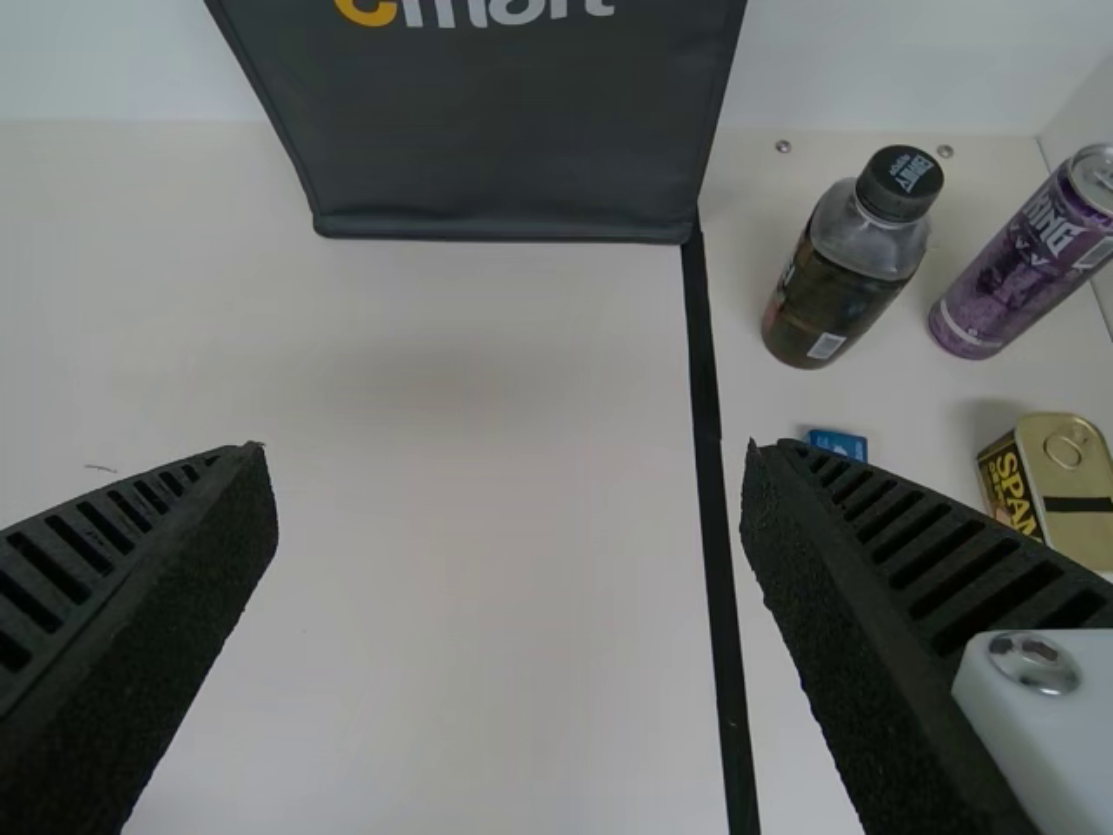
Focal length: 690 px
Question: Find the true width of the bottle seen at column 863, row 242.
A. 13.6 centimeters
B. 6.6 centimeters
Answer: B

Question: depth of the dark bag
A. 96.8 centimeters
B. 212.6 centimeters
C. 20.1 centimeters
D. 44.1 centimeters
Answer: D

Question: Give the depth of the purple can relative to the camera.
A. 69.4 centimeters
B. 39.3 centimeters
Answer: B

